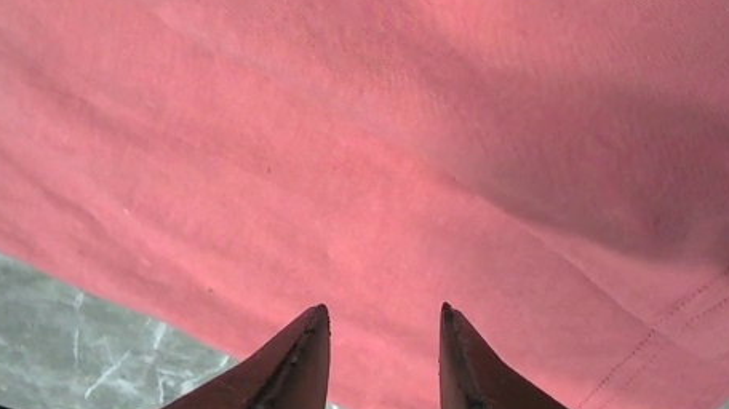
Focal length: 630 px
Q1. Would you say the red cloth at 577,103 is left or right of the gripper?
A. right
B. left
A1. A

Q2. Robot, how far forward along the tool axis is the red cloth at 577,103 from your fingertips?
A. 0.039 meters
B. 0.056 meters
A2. B

